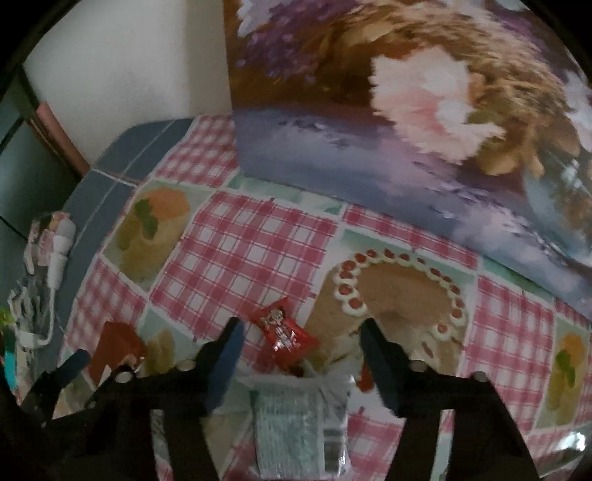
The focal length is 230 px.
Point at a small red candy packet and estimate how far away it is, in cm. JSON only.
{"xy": [291, 343], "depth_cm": 12.8}
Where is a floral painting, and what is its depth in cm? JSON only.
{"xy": [447, 117], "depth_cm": 9.4}
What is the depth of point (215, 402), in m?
0.070
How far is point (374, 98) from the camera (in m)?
0.108
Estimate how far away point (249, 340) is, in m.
0.142
